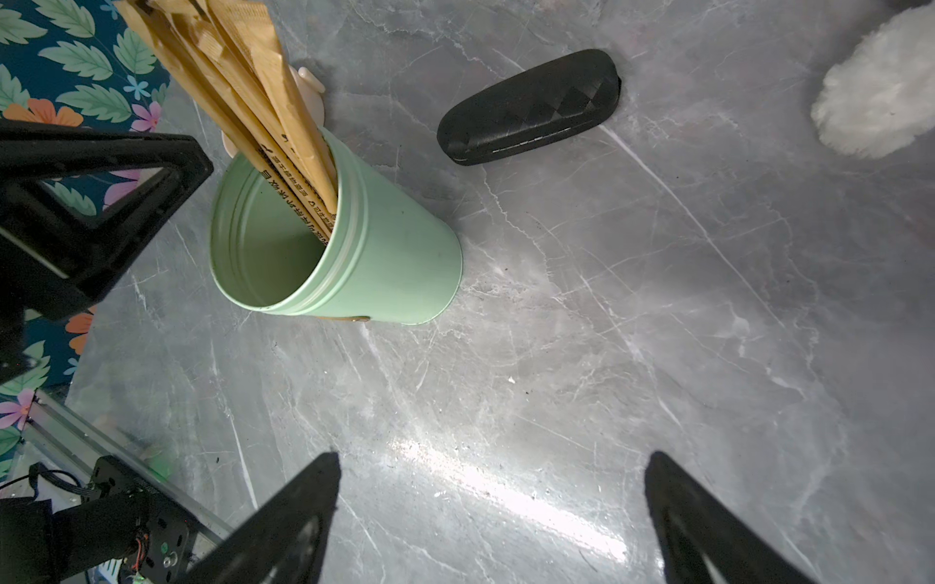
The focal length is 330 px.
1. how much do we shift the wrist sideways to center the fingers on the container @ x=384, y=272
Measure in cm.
6.4 cm to the left
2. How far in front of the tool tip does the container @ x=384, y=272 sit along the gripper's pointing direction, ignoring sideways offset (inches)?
5.2 in
